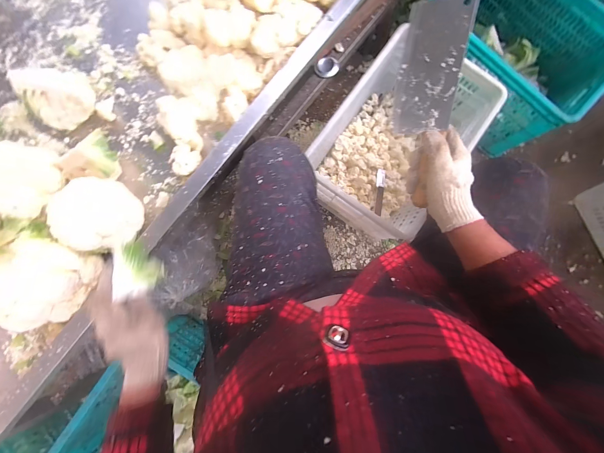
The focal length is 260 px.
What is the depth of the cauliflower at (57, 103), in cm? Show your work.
Opposite edges: (8, 80), (96, 96)
True size ≈ 18.0 cm
Apparent size = √((96 − 8)² + (96 − 80)²) = 89 px
Depth = focal length × true size / apparent size = 260 × 18.0 / 89 = 52.6 cm
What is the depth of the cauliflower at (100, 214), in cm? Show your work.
Opposite edges: (46, 214), (144, 214)
True size ≈ 17.2 cm
Apparent size = 144 − 46 = 98 px
Depth = focal length × true size / apparent size = 260 × 17.2 / 98 = 45.6 cm
